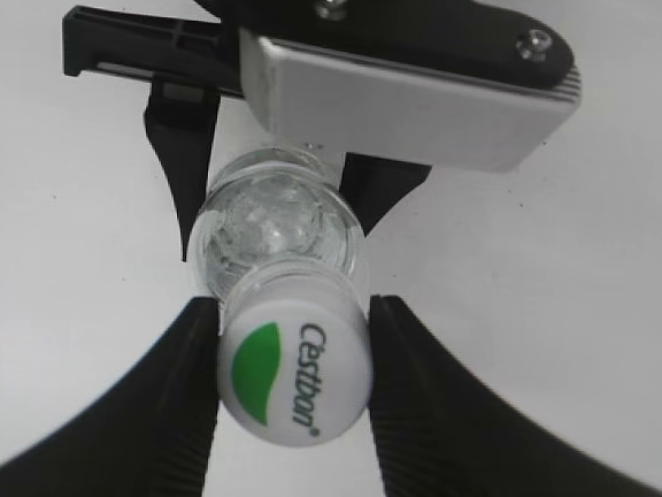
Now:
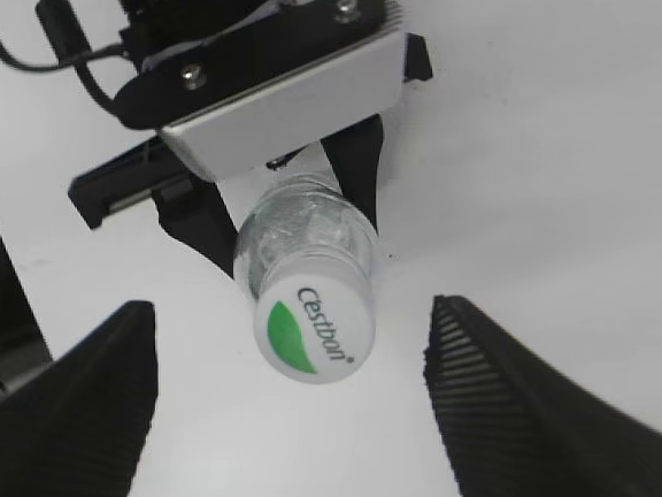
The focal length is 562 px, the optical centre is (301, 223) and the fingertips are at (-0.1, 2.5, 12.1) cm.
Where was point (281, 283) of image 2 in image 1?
[287, 302]
